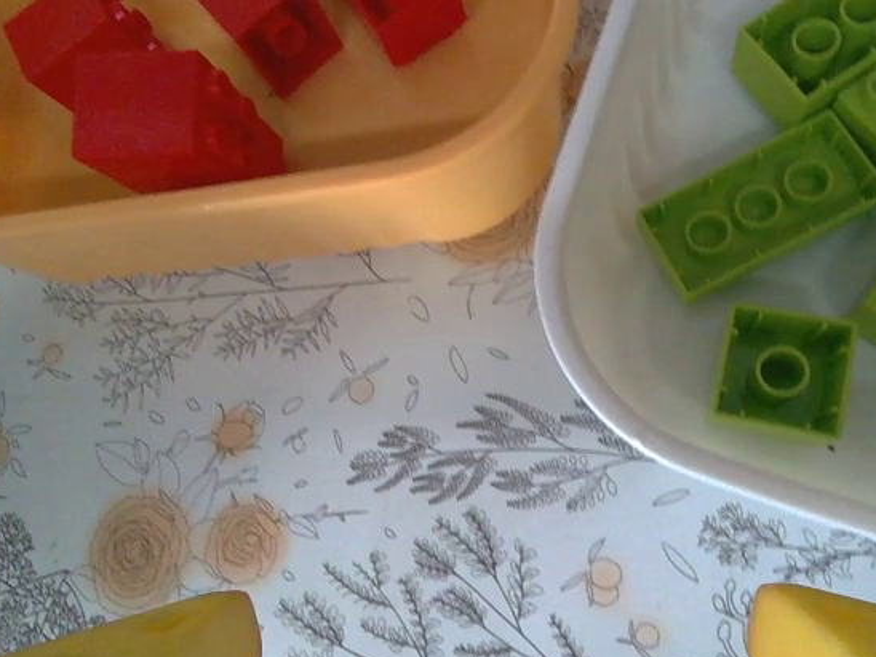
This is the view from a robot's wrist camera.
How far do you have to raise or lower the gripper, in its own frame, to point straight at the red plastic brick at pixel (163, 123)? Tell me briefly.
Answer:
The gripper should go 6.4 centimetres up.
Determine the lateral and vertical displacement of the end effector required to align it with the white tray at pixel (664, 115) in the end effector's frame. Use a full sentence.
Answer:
Move the gripper 5.3 centimetres to the right and 6.5 centimetres up.
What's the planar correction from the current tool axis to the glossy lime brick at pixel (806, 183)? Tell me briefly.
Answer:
It's 9.0 centimetres to the right and 4.8 centimetres up.
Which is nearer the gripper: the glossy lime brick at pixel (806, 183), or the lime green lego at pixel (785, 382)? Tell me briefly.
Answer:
The lime green lego sits closer.
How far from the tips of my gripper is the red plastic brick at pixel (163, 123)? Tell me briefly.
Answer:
The red plastic brick at pixel (163, 123) is 17.2 centimetres away.
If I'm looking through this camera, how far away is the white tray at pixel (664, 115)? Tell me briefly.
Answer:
Its depth is about 19.9 centimetres.
